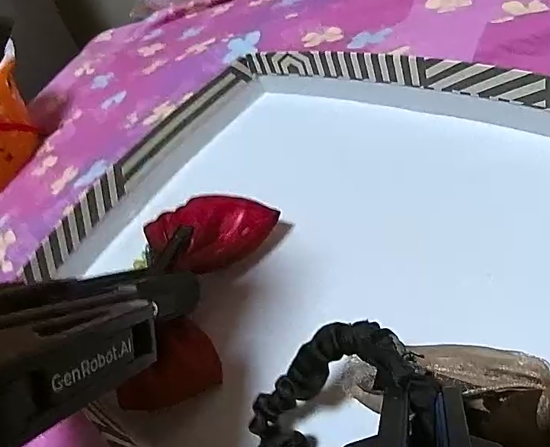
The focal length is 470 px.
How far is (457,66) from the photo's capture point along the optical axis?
21.8cm

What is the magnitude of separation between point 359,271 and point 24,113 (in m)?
0.527

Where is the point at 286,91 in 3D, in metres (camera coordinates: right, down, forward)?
(0.005, -0.095, 0.332)

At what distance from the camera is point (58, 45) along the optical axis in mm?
1242

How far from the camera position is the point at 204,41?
558mm

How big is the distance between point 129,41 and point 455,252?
681mm

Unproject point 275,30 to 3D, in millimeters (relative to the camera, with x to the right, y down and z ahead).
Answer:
(-9, -194, 451)

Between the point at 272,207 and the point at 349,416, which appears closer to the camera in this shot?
the point at 349,416

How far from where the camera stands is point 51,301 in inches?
6.67

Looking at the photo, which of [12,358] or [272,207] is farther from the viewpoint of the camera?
[272,207]

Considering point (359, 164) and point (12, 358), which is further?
point (359, 164)

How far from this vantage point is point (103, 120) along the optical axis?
49.3 cm

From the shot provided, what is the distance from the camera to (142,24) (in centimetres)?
75.6

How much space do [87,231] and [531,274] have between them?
249 millimetres

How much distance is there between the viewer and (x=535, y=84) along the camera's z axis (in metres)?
0.191

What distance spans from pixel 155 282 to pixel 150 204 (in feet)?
0.431

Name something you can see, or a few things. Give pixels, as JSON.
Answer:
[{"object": "black ruched hair band", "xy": [311, 386]}, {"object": "red mesh pouch", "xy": [213, 227]}]

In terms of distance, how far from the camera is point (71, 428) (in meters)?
0.206
